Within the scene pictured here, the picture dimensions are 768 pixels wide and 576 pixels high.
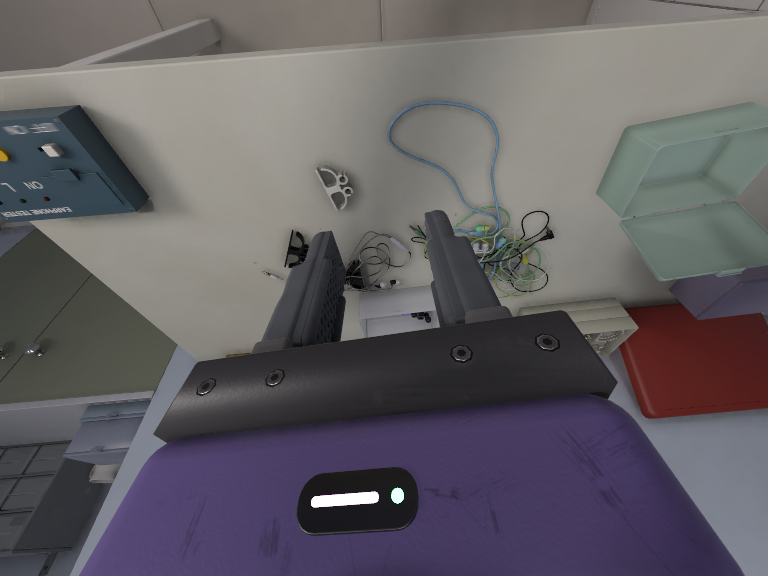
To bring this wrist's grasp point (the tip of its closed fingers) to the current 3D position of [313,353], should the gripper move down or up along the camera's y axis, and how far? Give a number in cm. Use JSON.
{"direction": "down", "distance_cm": 4.0}

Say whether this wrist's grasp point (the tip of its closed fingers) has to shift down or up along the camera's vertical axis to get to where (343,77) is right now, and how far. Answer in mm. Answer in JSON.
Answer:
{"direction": "up", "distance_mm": 181}

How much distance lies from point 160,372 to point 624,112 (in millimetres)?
965

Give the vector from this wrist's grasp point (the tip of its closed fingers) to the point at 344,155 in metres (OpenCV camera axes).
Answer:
(-0.045, -0.132, 0.177)

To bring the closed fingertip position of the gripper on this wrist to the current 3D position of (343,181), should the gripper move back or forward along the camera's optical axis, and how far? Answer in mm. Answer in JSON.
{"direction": "forward", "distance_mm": 193}

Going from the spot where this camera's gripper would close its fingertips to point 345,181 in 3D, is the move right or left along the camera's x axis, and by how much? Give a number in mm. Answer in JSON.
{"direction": "left", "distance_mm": 46}

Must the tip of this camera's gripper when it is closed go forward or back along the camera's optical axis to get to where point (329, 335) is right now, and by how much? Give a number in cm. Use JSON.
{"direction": "back", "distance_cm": 3.8}

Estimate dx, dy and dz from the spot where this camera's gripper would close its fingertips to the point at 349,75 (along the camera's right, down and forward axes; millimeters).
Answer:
(-33, -182, 120)

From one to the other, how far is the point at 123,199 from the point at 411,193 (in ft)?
1.097

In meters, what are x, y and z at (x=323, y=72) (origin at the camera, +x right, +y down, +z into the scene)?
(-0.058, -0.206, 0.269)

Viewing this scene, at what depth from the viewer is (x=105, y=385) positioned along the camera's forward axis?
655mm

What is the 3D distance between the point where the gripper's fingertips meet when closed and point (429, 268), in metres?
0.339

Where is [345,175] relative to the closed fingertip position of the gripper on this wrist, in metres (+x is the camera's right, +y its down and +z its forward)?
(-0.045, -0.112, 0.185)

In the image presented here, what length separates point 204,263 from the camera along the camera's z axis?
437 mm

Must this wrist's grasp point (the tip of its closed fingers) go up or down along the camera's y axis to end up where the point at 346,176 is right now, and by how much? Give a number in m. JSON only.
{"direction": "up", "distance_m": 0.111}

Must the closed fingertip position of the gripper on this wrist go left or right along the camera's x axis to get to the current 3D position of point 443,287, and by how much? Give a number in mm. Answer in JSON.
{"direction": "right", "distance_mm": 21}

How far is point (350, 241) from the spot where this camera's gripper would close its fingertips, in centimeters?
28.2

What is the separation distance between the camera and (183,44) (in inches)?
24.50

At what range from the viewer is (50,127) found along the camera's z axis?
0.258 m
